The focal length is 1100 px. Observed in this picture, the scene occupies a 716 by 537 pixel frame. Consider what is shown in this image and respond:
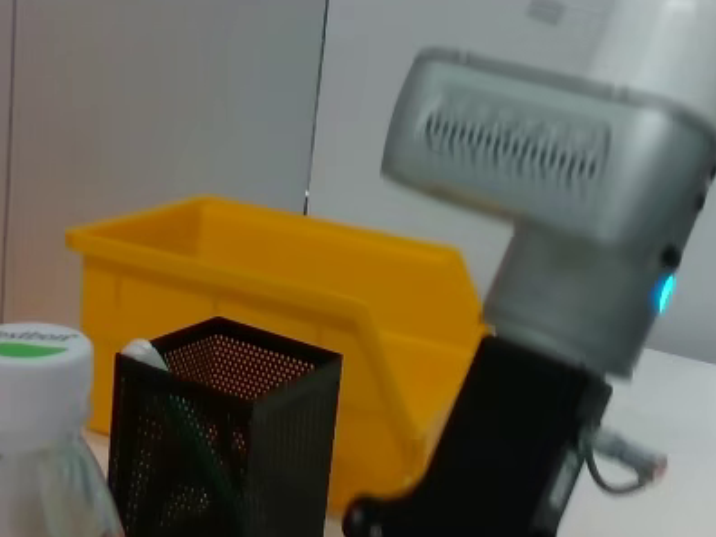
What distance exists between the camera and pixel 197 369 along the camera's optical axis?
51.7 cm

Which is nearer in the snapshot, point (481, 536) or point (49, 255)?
point (481, 536)

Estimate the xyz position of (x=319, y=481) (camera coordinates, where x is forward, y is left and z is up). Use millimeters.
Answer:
(499, 17, -95)

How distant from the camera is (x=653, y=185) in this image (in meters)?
0.346

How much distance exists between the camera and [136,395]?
0.462 meters

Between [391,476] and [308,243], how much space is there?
0.582ft

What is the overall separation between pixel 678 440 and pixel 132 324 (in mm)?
363

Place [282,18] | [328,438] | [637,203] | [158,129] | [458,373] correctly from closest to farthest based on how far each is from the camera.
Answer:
[637,203] → [328,438] → [458,373] → [158,129] → [282,18]

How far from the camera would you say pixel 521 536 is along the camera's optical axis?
1.177 ft

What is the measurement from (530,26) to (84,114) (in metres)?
0.408

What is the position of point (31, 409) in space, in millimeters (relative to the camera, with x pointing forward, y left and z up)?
(268, 78, -34)

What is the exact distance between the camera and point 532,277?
36.9 centimetres

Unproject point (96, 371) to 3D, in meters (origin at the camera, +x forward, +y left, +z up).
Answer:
(0.624, 0.146, -0.057)

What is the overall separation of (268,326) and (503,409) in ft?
0.729

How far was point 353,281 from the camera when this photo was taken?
674 mm

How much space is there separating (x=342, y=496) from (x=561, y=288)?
252mm

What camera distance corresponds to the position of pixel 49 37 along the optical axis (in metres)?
0.647

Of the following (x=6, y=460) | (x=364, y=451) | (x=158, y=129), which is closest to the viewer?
(x=6, y=460)

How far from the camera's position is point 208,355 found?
521 millimetres

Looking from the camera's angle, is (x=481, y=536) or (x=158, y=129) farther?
(x=158, y=129)

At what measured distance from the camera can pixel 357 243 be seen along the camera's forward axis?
0.669m

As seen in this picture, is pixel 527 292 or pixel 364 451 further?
pixel 364 451

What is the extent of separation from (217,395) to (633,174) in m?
0.189
